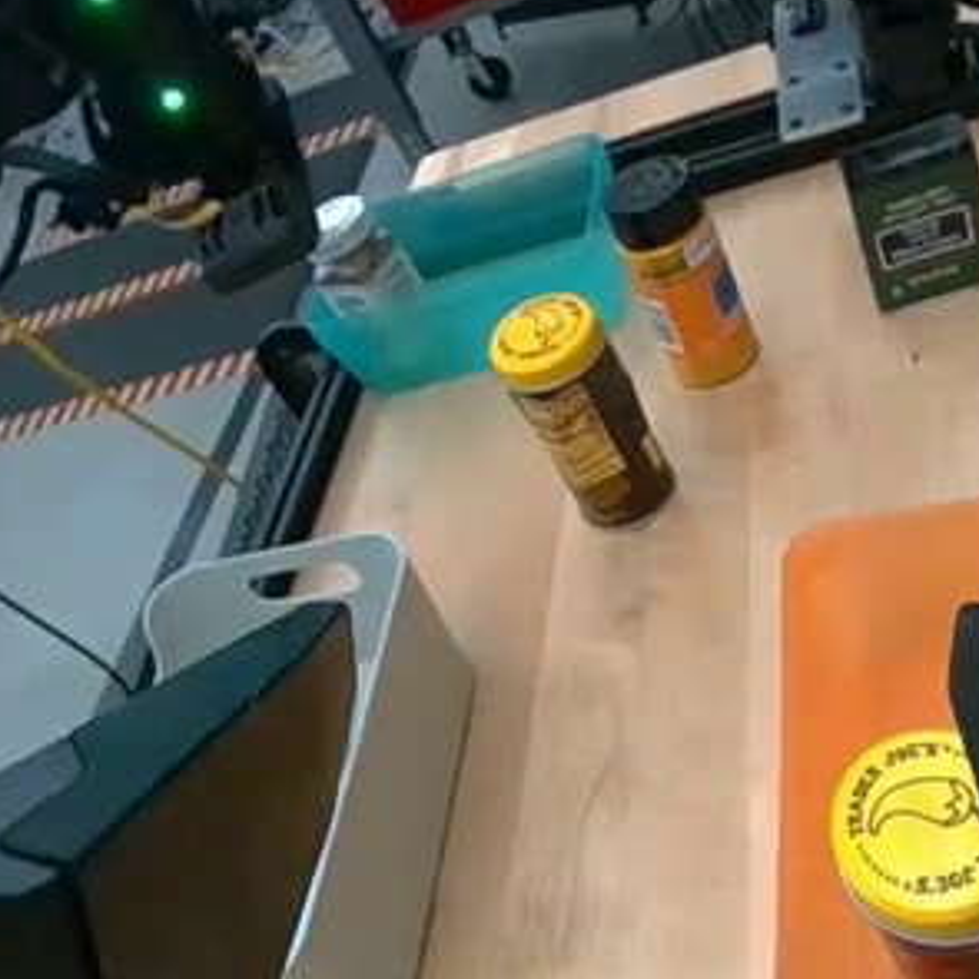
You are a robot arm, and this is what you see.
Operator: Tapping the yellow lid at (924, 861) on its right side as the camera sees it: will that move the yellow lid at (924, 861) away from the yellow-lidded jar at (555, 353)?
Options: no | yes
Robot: no
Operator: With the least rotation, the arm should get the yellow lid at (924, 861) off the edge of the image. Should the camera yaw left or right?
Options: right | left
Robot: left
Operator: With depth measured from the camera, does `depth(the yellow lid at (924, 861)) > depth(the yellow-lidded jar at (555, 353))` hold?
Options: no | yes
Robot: no
